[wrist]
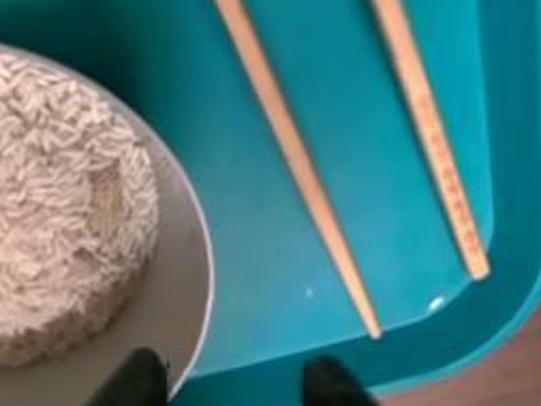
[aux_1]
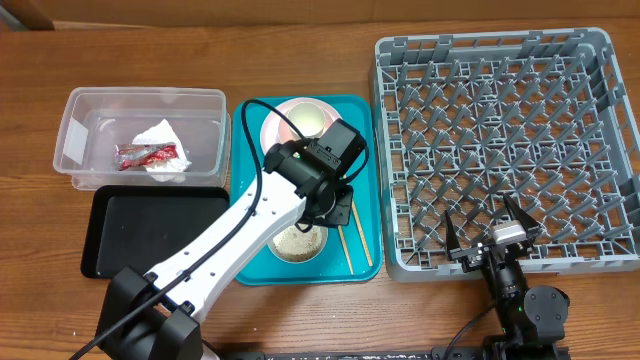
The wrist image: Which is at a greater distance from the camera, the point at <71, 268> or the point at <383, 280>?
point at <383, 280>
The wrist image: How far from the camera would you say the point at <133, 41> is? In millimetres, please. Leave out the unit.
188
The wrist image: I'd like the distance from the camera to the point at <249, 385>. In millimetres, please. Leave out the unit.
238
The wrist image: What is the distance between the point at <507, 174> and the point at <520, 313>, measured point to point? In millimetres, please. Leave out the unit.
46
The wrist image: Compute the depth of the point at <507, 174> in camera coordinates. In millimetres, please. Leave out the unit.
221
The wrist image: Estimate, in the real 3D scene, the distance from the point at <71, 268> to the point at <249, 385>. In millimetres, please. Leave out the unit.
76
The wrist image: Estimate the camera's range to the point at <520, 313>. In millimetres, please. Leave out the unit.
231
